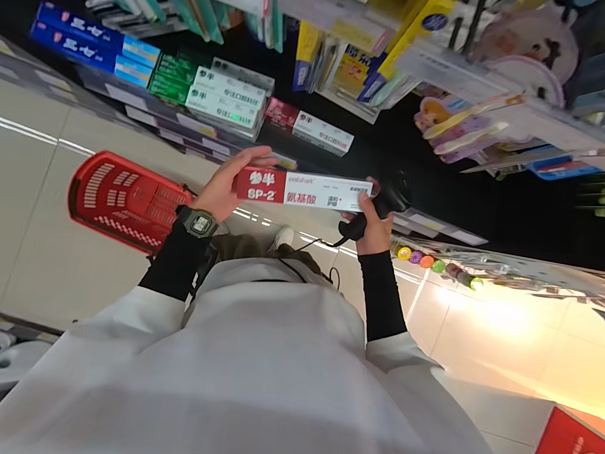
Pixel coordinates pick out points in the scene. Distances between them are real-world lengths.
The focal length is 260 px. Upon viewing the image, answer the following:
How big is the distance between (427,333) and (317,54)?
1727 millimetres

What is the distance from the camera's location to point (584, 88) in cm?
29.8

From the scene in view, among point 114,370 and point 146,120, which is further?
point 146,120

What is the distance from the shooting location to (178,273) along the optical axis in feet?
1.374

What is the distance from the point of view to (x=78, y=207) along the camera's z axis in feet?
3.424

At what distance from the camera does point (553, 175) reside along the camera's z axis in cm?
46.4

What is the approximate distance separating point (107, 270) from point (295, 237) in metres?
1.136

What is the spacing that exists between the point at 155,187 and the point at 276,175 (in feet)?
3.777

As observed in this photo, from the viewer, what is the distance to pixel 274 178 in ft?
1.384

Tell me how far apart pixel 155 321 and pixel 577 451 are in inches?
95.83

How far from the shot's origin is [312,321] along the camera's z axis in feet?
1.060

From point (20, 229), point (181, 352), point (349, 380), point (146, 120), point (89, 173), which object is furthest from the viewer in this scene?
point (20, 229)

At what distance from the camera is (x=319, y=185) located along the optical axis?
16.98 inches

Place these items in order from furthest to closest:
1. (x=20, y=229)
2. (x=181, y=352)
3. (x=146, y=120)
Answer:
(x=20, y=229)
(x=146, y=120)
(x=181, y=352)

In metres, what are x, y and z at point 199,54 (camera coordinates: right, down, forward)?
(-0.254, -0.427, 0.632)

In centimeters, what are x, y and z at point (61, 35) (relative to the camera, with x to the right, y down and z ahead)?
(-47.5, -37.9, 50.5)

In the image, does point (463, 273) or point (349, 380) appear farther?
point (463, 273)

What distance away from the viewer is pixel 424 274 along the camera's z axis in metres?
1.816

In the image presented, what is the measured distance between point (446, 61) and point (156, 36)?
0.705 meters

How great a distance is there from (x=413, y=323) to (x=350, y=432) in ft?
5.613

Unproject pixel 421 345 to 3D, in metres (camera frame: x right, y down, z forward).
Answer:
(0.761, 0.761, 1.640)

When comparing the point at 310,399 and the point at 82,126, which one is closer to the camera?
the point at 310,399

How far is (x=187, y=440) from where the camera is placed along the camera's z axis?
18.7 cm
